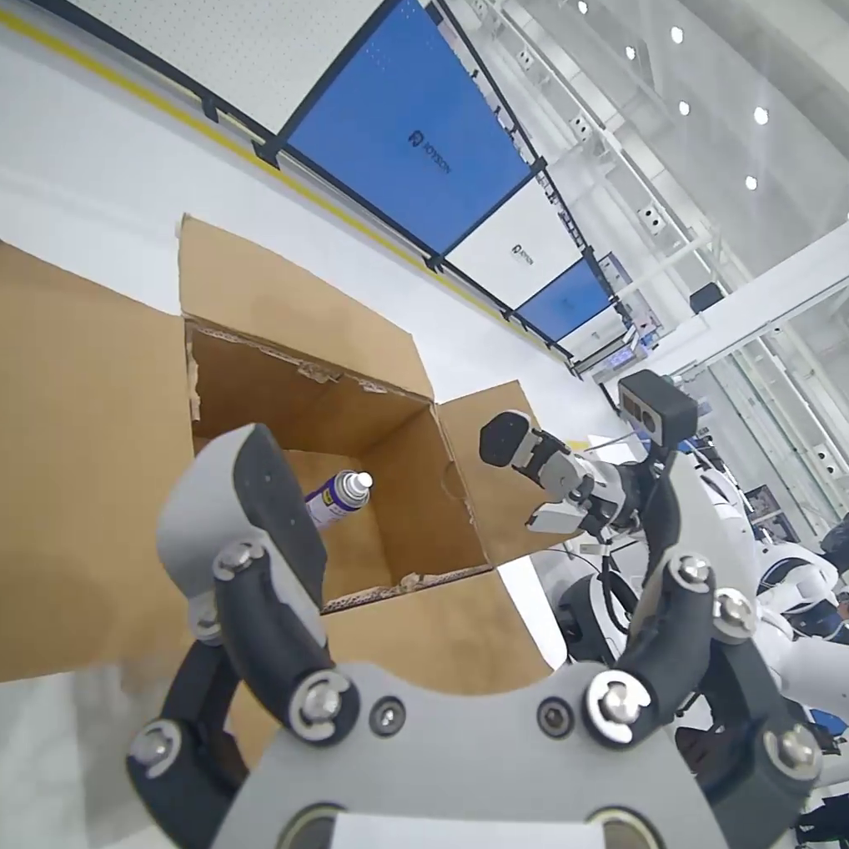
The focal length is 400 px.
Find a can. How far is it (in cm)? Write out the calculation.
Location: (338, 497)
Opposite edges: (331, 478), (350, 514)
Apparent size = √((350 − 331)² + (514 − 478)²) = 41 px
True size ≈ 4.4 cm
Depth = focal length × true size ÷ apparent size = 400 × 4.4 ÷ 41 = 42.9 cm
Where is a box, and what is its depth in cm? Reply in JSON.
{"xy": [304, 388], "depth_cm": 41.2}
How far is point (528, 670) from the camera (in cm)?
38.2
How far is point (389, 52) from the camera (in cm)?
181.6
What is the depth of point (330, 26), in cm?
164.6
